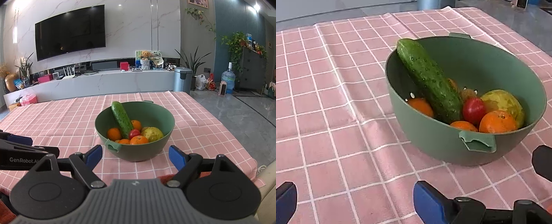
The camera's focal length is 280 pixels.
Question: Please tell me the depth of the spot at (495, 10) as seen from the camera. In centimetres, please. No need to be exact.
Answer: 198 centimeters.

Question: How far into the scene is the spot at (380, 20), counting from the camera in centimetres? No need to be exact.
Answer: 62 centimeters.

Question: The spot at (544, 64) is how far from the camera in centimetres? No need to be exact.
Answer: 54 centimeters.

